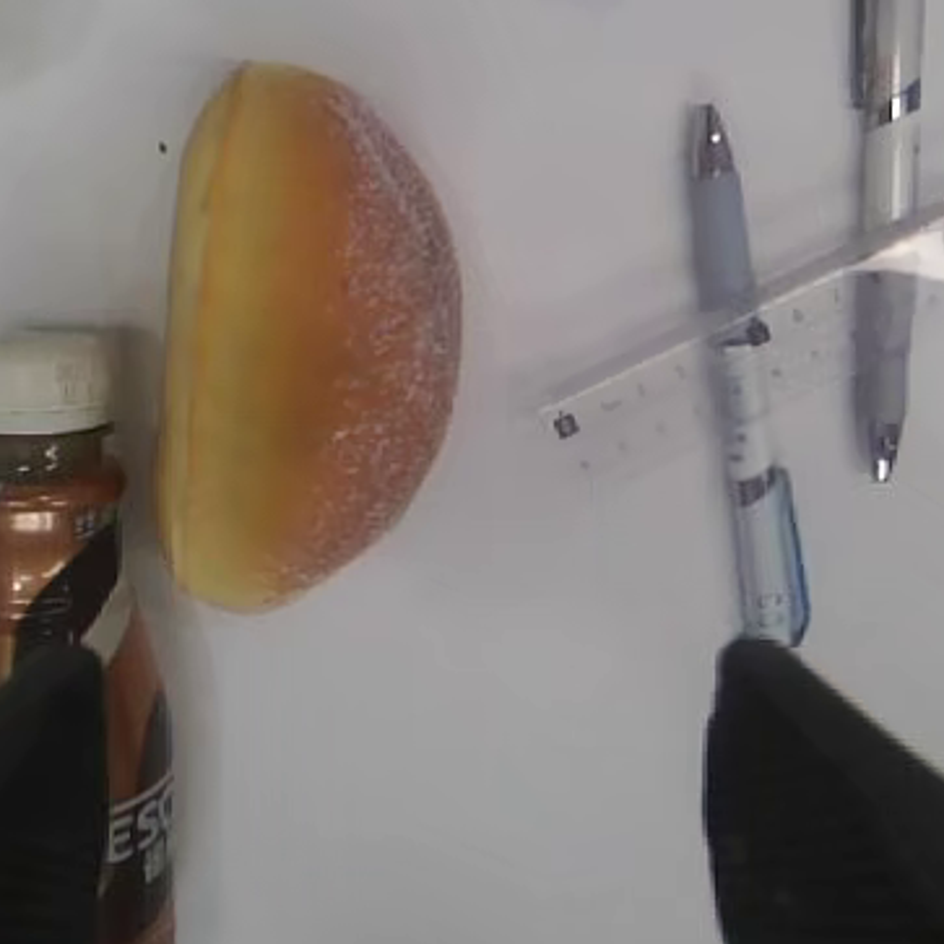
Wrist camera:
**I'm curious how wide the bun is. Answer in centimetres. Round it.**
That'd be about 6 centimetres.

**What's the biggest dimension of the bun (centimetres)? Round it.**
I make the bun about 11 centimetres.

**how far apart the bun at pixel column 310, row 336 and the bottle at pixel column 50, row 570
Answer in centimetres. Round it.**
It's about 8 centimetres.

